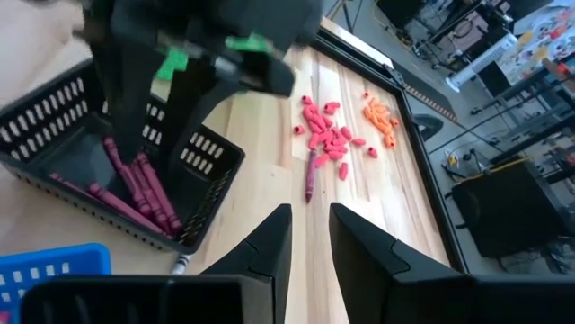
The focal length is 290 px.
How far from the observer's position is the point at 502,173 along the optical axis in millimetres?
2079

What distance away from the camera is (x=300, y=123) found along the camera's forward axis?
443mm

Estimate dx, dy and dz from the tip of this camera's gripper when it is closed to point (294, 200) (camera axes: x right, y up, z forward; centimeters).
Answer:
(-0.2, -2.5, 24.5)

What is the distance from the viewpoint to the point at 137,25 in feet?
0.47

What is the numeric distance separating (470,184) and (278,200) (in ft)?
7.92

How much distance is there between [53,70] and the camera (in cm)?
27.5

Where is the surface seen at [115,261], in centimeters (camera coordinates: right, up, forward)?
(-13.1, -7.4, 22.0)

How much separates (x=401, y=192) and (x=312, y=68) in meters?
0.28

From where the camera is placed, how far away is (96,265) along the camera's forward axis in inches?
6.93

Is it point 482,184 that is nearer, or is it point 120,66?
point 120,66

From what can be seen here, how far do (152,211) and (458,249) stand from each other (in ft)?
1.49

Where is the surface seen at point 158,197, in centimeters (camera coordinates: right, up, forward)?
(-11.6, -3.0, 26.0)

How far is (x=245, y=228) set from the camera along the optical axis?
0.30 meters

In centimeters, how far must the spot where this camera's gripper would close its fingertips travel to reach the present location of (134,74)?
12.6

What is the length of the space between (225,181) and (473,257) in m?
2.37

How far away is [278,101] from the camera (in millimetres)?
443

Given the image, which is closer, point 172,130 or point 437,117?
point 172,130

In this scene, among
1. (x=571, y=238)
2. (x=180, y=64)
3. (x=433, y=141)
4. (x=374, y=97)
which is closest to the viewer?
(x=180, y=64)

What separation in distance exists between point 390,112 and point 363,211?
1.011 feet

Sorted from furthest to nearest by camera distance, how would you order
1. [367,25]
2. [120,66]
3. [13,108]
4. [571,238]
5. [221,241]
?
[367,25], [571,238], [221,241], [13,108], [120,66]

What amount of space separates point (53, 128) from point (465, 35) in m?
5.10

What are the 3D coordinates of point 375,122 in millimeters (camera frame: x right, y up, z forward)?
(172, 81, 567)

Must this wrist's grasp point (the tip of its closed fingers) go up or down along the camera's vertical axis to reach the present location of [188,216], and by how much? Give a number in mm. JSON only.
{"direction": "down", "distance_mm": 30}

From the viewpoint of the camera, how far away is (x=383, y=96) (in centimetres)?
66.5

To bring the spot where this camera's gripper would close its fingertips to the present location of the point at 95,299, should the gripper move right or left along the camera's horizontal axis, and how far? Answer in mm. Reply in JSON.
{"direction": "left", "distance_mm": 34}

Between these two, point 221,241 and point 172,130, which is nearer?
point 172,130

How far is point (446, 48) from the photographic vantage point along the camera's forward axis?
14.096 ft
